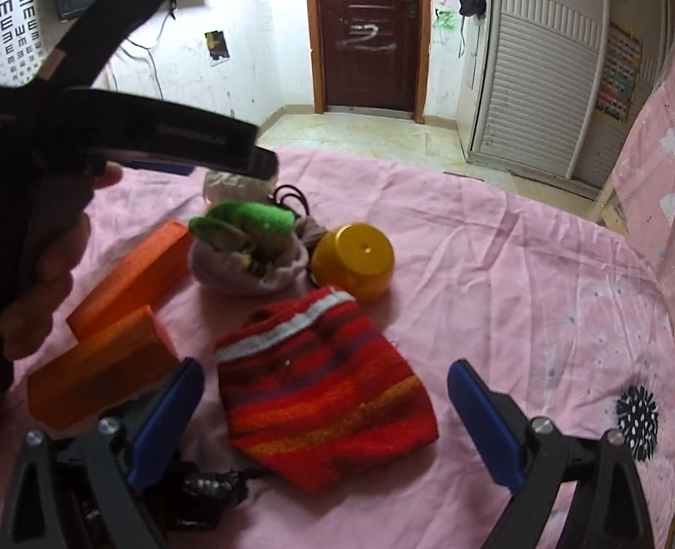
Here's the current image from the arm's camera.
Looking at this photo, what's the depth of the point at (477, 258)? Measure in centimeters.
Approx. 16.7 centimeters

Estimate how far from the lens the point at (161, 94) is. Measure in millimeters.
Approx. 1027 millimeters

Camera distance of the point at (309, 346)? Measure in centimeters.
Approx. 11.6 centimeters

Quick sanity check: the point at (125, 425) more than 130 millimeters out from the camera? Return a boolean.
False

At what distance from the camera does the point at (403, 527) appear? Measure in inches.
Approx. 3.2 inches

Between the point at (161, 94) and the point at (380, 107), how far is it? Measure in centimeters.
Approx. 176.5 centimeters

